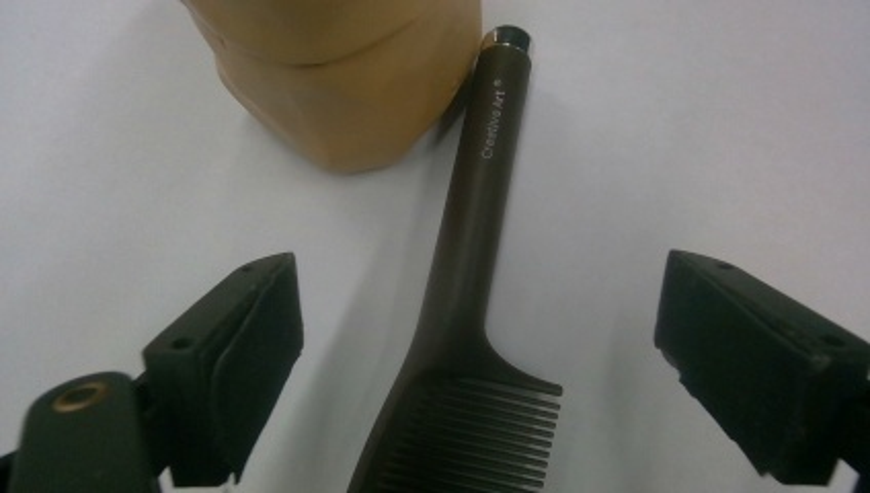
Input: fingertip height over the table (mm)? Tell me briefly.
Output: The drop is 30 mm.
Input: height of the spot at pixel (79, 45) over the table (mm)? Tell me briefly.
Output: Its height is 0 mm.
